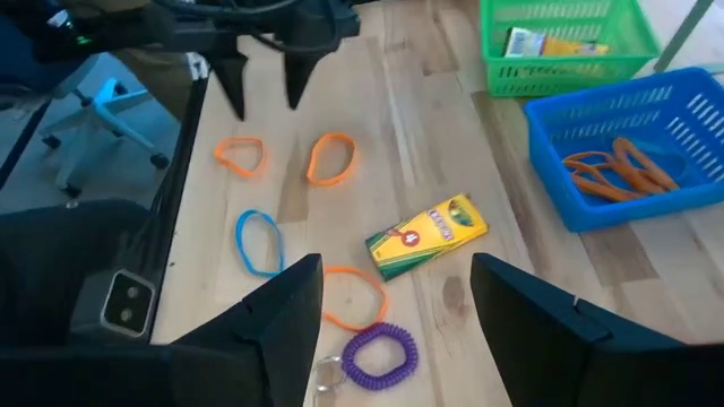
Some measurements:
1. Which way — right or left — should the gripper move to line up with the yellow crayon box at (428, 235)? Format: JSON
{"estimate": "right"}
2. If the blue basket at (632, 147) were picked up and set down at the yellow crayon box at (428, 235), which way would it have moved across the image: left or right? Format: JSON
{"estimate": "left"}
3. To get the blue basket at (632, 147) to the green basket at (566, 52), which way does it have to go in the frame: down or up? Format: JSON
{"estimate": "up"}
